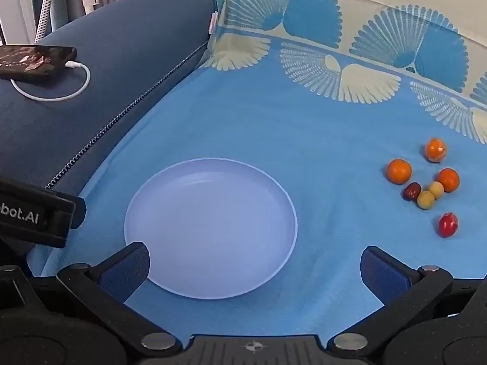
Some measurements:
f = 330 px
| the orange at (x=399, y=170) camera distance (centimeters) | 44 |
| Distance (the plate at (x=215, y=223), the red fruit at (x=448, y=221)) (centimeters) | 30 |
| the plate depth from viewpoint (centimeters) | 38 |
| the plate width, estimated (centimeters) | 20 |
